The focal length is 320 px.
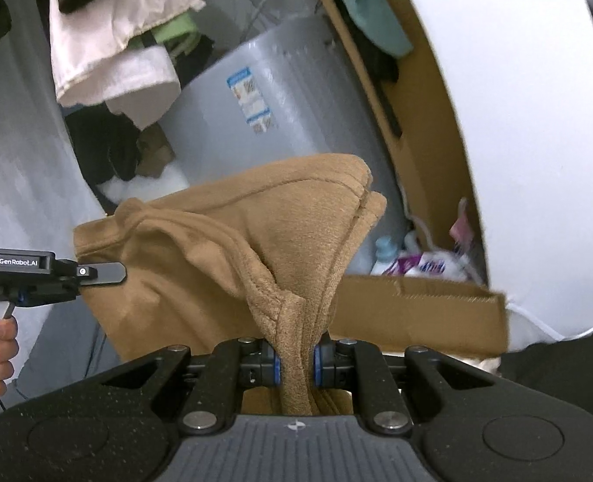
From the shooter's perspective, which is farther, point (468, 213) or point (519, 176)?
point (468, 213)

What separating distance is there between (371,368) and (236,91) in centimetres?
67.3

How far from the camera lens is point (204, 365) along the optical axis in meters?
0.078

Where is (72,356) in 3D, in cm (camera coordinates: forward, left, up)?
(77.1, 68.1, -34.5)

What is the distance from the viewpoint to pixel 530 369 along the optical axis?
1.400ft

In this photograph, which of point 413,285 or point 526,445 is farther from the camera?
point 413,285

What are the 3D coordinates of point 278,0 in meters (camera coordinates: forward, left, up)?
(0.898, 0.066, 0.828)

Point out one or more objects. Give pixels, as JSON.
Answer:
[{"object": "brown garment", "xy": [224, 235]}]

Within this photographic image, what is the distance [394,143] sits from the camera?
0.750m

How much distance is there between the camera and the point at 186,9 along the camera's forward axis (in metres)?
0.537

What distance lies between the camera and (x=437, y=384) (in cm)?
6.3

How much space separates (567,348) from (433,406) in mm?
583

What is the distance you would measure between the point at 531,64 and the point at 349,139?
497 millimetres

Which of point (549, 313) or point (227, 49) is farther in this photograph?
point (227, 49)

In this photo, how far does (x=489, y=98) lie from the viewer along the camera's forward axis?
327 millimetres

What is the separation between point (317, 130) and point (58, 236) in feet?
2.902

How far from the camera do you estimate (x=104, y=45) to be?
449 millimetres

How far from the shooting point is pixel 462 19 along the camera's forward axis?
11.35 inches
